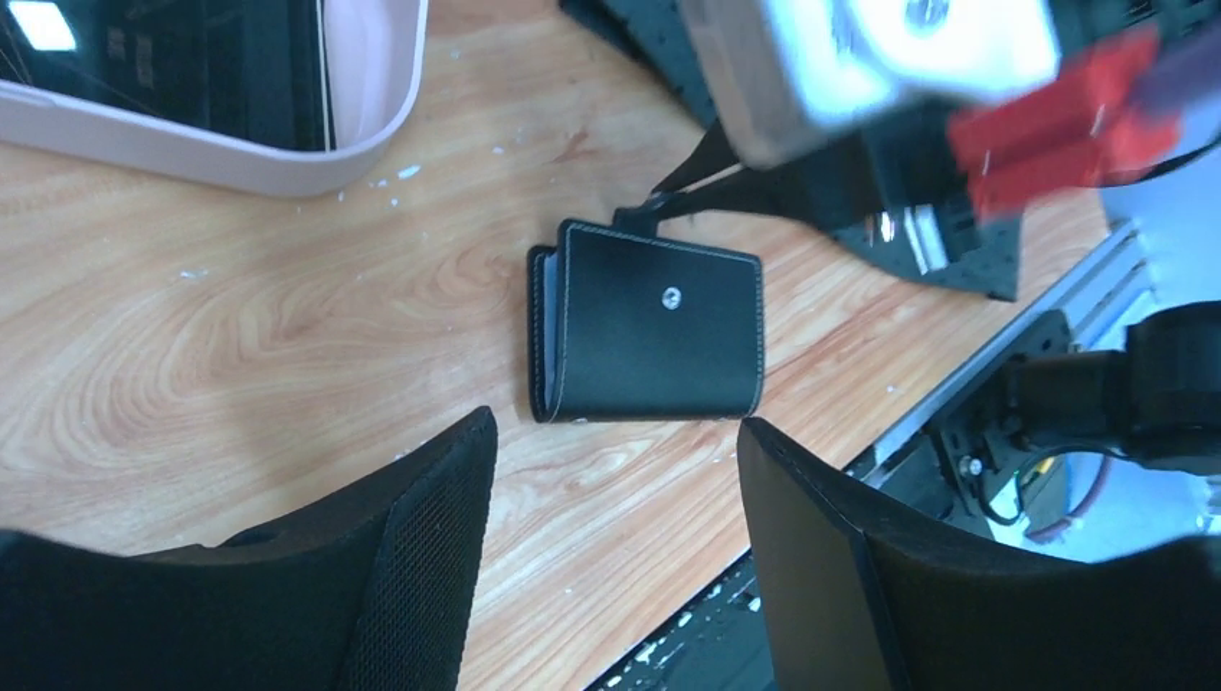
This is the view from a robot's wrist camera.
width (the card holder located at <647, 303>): 75 millimeters
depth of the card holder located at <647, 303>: 253 millimeters
